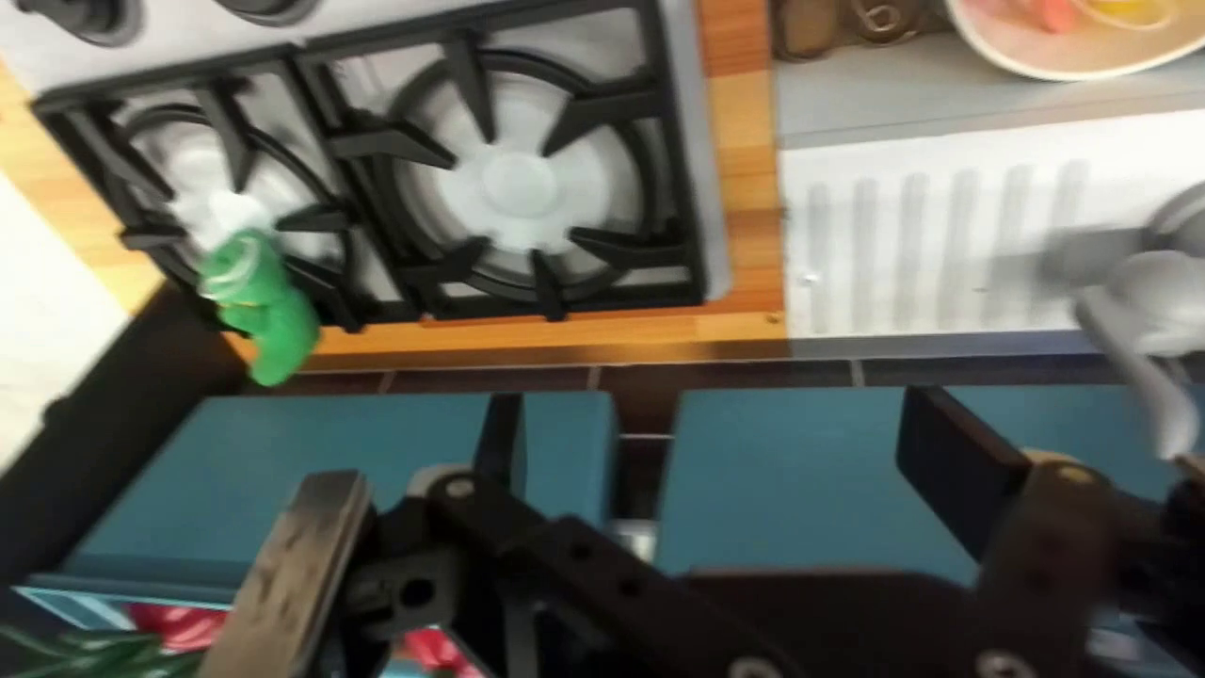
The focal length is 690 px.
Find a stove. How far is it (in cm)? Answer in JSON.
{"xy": [184, 38], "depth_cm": 26.9}
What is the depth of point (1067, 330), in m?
0.304
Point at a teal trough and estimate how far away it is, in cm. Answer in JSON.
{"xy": [274, 438], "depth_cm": 35.2}
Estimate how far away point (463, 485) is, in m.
0.111
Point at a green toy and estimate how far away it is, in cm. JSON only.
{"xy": [265, 311], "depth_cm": 30.8}
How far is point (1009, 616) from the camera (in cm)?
7.7
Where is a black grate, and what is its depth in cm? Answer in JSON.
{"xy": [229, 132], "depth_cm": 27.4}
